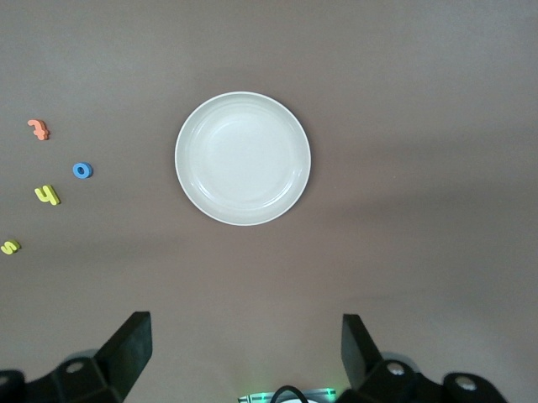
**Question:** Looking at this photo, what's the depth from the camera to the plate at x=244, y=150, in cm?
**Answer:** 48.8

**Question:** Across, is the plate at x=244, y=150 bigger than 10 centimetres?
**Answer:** Yes.

